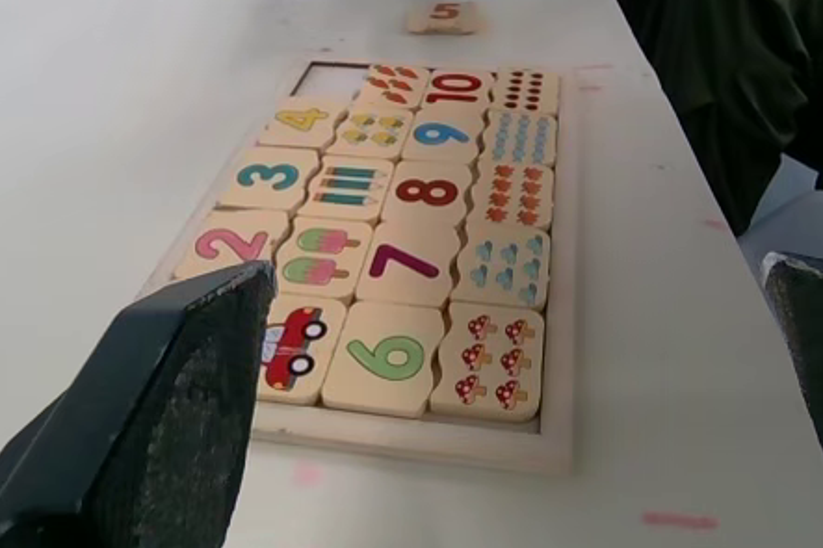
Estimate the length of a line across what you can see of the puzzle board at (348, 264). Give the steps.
True size ≈ 13.0 cm
Endpoints: (163, 259), (573, 271)
Size in pixels = √((573 - 163)² + (271 - 259)²) = 410 px
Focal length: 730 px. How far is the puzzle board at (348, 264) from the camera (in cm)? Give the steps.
Depth = focal length · true size / size in pixels = 730 · 13.0 / 410 = 23.1 cm
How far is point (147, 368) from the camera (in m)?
0.066
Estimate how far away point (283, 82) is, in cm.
32.8
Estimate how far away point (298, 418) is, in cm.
18.8
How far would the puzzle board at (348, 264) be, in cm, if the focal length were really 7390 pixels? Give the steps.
Depth = focal length · true size / size in pixels = 7390 · 13.0 / 410 = 234.3 cm
